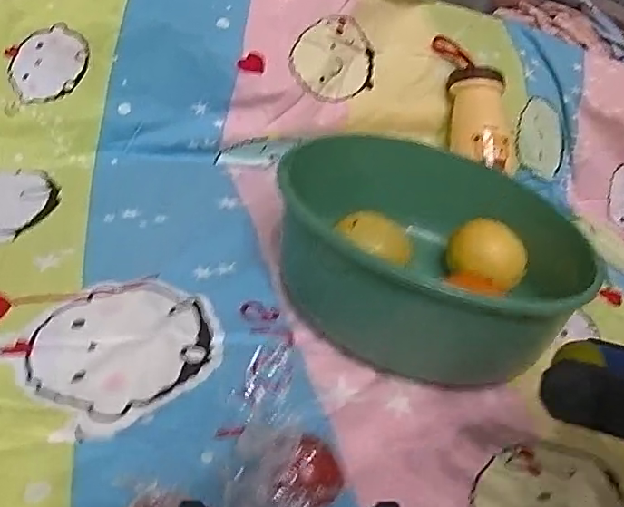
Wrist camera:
the surface at [249, 160] or the surface at [200, 194] nearer to camera
Answer in a sentence.
=> The surface at [200, 194] is closer to the camera.
What distance is the surface at [610, 70] from the camera at? Tell me briefly.
=> Maybe 0.67 m.
I'm wondering how far the surface at [249, 160] is from the surface at [495, 174]. Tell me briefly.
=> Roughly 0.25 m in a straight line.
What is the direct line distance between the surface at [474, 86] and the surface at [538, 353]? Answer in a sentence.
=> My estimate is 0.36 m.
depth check: the surface at [474, 86] beyond the surface at [498, 365]?
=> yep
Relative to the surface at [538, 353], how far back does the surface at [495, 174] sit? Tell me briefly.
=> 0.11 m, approximately.
